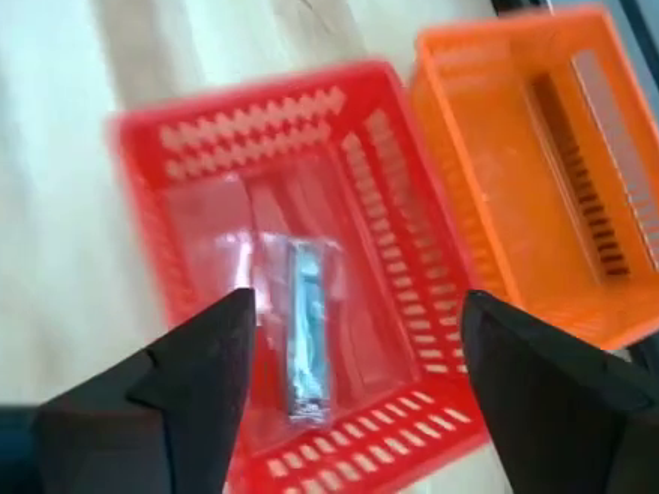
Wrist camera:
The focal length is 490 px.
| lateral gap from the gripper to the red basket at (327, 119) | 0.4 centimetres left |
| gripper advance to level with the red basket | 12.7 centimetres |
